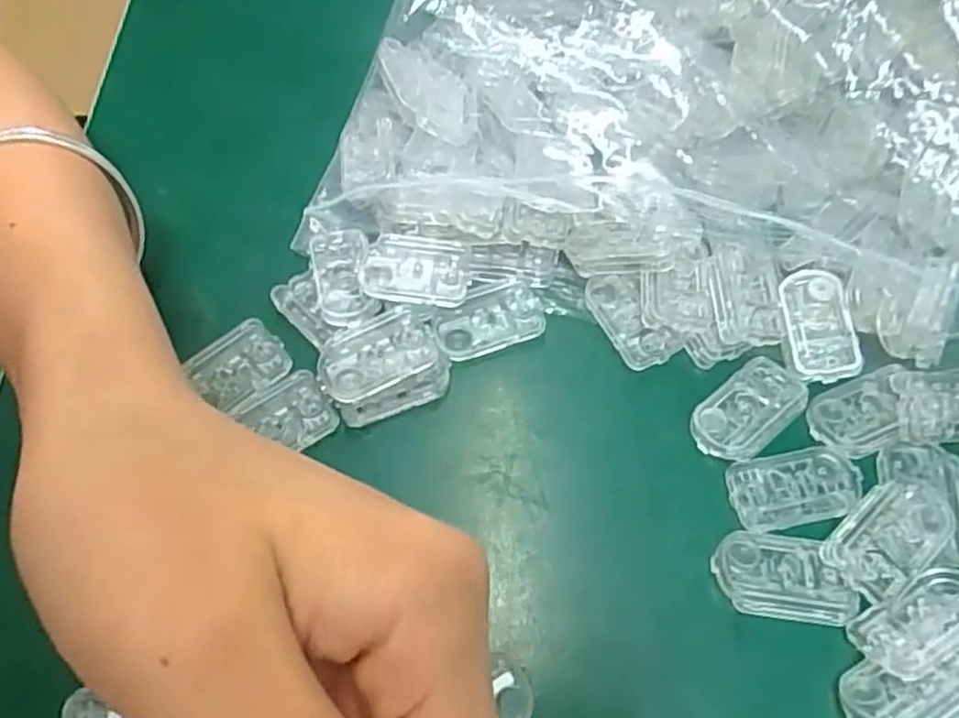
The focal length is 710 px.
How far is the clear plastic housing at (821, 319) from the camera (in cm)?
22.5
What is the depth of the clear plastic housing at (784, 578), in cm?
19.6
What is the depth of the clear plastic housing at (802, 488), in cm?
20.6
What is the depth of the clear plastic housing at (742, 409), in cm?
21.7
